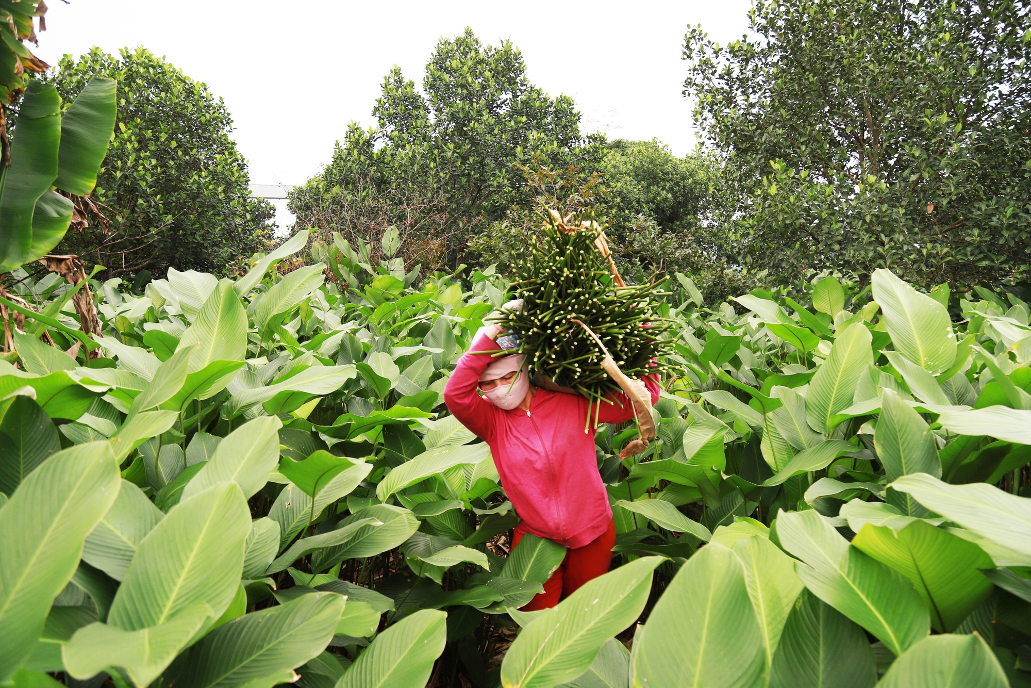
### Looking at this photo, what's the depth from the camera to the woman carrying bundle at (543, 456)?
That's 212.0 cm.

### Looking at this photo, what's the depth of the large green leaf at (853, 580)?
That's 125.5 cm.

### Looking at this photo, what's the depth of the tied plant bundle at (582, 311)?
That's 194.8 cm.

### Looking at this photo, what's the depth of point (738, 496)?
That's 223.0 cm.

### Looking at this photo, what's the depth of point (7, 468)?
That's 148.7 cm.

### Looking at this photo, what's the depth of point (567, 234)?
That's 200.5 cm.

